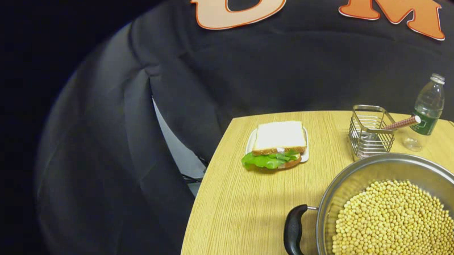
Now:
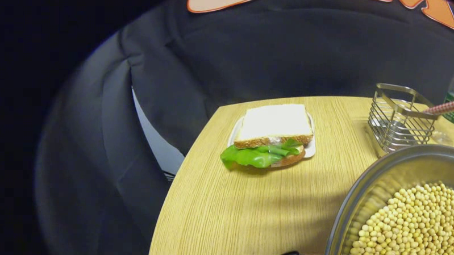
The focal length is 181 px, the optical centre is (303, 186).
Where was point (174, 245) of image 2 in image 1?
[208, 223]
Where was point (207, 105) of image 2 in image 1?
[218, 113]
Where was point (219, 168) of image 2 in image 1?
[240, 169]
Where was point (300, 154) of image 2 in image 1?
[298, 159]
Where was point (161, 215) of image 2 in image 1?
[195, 203]
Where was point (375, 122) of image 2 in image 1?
[354, 134]
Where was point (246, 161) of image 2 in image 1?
[261, 163]
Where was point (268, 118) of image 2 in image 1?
[275, 133]
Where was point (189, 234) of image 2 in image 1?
[220, 215]
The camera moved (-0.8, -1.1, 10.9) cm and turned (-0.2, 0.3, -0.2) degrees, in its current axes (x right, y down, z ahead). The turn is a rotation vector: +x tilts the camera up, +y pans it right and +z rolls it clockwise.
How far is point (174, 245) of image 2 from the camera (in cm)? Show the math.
Match in image 1: (208, 223)
Lens distortion: too large to triangulate
Estimated depth ≈ 17.5 cm
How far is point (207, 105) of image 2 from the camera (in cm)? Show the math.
Match in image 1: (218, 113)
Lens distortion: too large to triangulate
Estimated depth ≈ 51.0 cm
